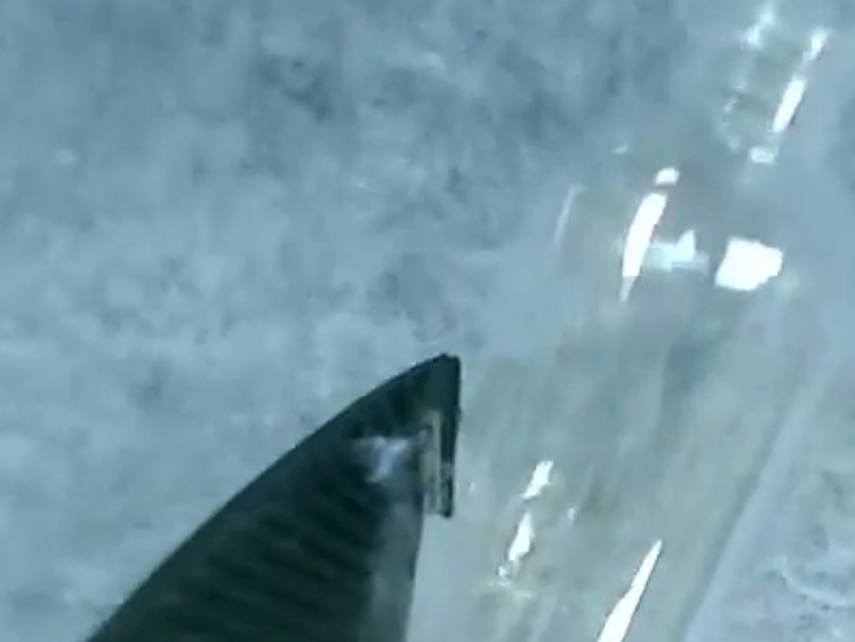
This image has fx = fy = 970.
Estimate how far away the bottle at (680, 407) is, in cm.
15.4
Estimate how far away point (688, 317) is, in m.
0.141
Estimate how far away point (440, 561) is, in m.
0.163
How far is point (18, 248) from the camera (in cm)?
14.0
